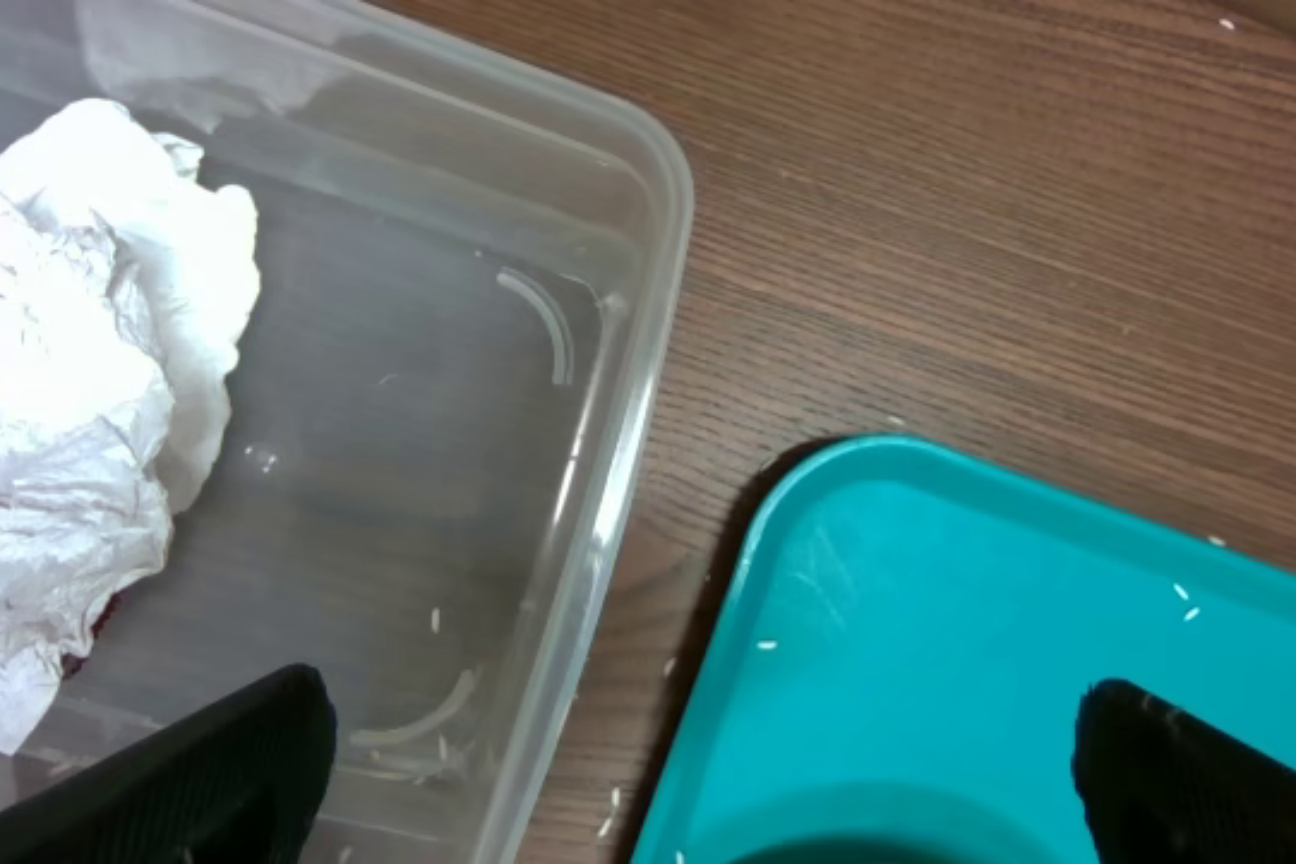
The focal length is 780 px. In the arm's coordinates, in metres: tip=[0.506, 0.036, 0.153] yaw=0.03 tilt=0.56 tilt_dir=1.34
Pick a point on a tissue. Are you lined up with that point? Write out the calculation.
Tissue: at (94, 253)
Spot straight below the gripper: (624, 580)
Offset right in the image ≈ -0.128 m
Offset up in the image ≈ 0.082 m
Image right, in the arm's axes = (cos(yaw), sin(yaw)) = (cos(0.03), sin(0.03)) = (1.000, 0.030)
Image up, in the arm's axes = (-sin(yaw), cos(yaw)) = (-0.030, 1.000)
Move = offset right × image right + offset up × image up = -0.128 × (1.000, 0.030) + 0.082 × (-0.030, 1.000) = (-0.130, 0.078) m
Goal = tip + move = (0.506, 0.036) + (-0.130, 0.078) = (0.376, 0.114) m
Length of the move = √((-0.130)² + 0.078²) = 0.152 m
Lined up (within 0.02 m)? 0.152 ≥ 0.02, so no
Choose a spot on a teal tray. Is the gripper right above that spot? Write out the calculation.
Teal tray: at (949, 591)
Spot straight below the gripper: (624, 580)
Offset right in the image ≈ 0.109 m
Offset up in the image ≈ -0.004 m
Image right, in the arm's axes = (cos(yaw), sin(yaw)) = (cos(0.03), sin(0.03)) = (1.000, 0.030)
Image up, in the arm's axes = (-sin(yaw), cos(yaw)) = (-0.030, 1.000)
Move = offset right × image right + offset up × image up = 0.109 × (1.000, 0.030) + (-0.004) × (-0.030, 1.000) = (0.109, -0.001) m
Goal = tip + move = (0.506, 0.036) + (0.109, -0.001) = (0.615, 0.035) m
Length of the move = √(0.109² + (-0.001)²) = 0.109 m
Lined up (within 0.02 m)? 0.109 ≥ 0.02, so no
